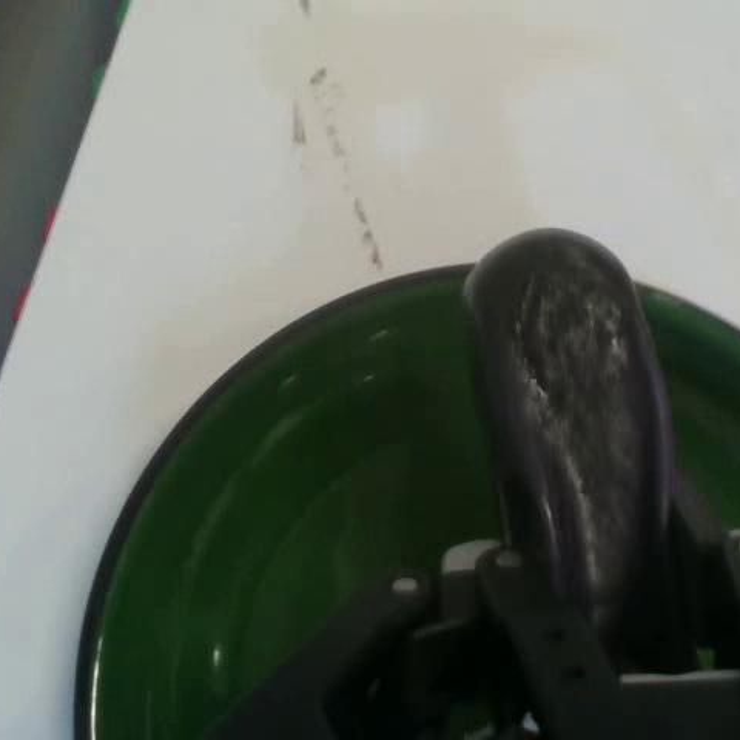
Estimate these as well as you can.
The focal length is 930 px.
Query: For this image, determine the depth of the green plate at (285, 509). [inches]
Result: The depth is 10.8 in.
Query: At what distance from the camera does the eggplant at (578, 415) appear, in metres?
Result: Estimated at 0.165 m.
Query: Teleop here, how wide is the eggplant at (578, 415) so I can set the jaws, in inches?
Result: About 1.3 in across.
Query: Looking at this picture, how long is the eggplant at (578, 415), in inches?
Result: My estimate is 3.0 in.
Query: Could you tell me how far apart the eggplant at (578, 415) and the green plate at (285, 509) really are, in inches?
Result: It's about 5.2 in.
